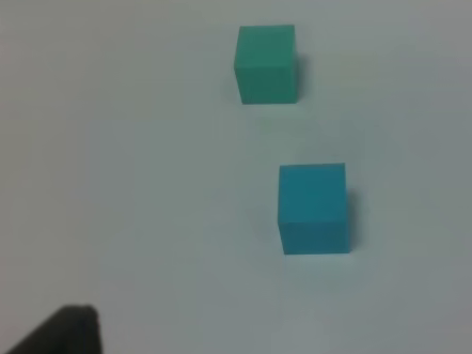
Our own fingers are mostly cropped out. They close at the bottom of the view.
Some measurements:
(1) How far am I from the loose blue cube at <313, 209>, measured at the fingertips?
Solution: Estimated at 23.1 cm.
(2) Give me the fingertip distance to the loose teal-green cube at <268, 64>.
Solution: Around 32.0 cm, I'd say.
